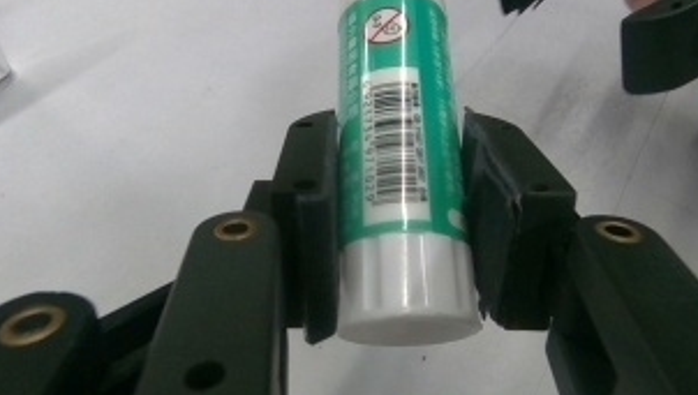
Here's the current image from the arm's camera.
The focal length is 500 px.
Give me the range from the camera to point (380, 176). Report lengths in centimeters. Just the number. Answer: 8.5
What depth does the camera see point (655, 95) at (centimeters)? Just the number. Answer: 26.6
Give an estimate of the distance between point (655, 95) and point (82, 19). Report lengths in centimeters. Just the number. Answer: 29.9
Point (125, 264) is how far from point (380, 176) (centimeters)? Just the number. Answer: 12.7
